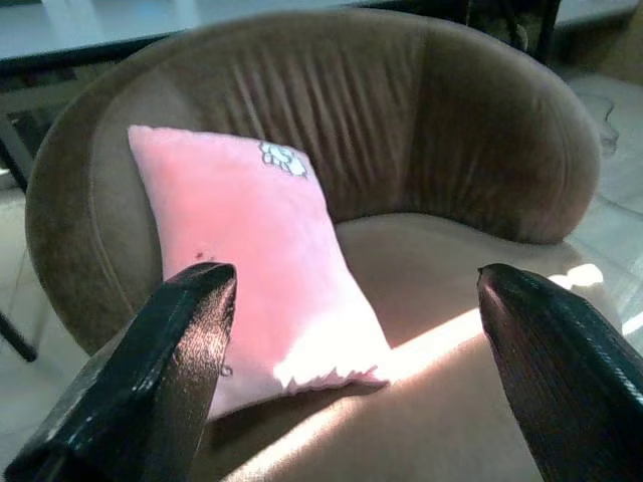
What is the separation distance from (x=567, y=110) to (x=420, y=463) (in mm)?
580

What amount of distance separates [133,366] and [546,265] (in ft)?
2.496

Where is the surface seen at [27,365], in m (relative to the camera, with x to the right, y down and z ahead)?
(-0.779, 0.321, 1.079)

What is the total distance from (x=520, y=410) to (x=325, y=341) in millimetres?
384

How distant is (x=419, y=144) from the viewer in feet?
2.541

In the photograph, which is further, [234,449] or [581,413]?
[234,449]

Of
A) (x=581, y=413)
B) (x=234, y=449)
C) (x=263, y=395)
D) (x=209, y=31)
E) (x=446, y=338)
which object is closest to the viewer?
(x=581, y=413)

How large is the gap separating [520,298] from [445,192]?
74.6 centimetres

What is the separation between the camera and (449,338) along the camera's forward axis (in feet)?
1.861

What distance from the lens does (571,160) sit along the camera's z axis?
66.2 centimetres

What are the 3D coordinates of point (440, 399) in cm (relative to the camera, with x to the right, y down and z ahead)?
(14.6, 19.4, 50.9)

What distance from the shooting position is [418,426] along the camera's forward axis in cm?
49.0

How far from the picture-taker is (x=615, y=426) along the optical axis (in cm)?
5.8

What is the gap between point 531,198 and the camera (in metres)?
0.702

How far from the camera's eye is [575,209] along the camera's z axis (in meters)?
0.699

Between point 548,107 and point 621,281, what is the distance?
0.751 meters

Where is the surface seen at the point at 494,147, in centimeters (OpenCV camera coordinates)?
(29.7, -16.6, 70.7)

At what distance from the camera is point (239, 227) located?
48.1 cm

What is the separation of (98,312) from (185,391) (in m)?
0.491

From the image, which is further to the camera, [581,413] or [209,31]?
[209,31]

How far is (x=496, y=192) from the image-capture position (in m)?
0.733

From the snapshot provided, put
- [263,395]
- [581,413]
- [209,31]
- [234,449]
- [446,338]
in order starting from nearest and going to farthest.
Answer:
[581,413]
[263,395]
[234,449]
[446,338]
[209,31]

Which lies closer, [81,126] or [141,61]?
[81,126]
